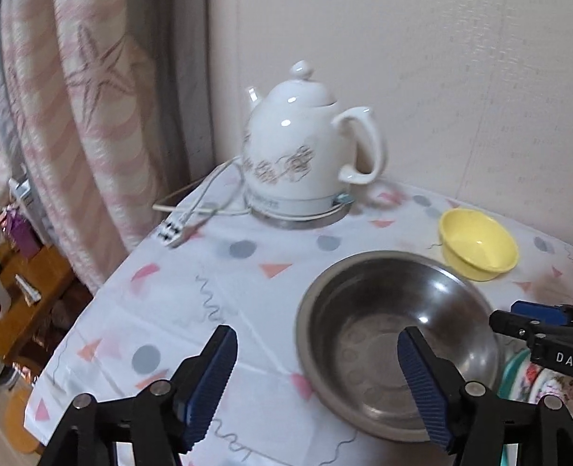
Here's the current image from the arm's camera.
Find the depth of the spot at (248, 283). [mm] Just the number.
296
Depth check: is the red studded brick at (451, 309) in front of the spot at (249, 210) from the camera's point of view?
not visible
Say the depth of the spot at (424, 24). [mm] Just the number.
290
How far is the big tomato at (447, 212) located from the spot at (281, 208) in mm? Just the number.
not in this picture
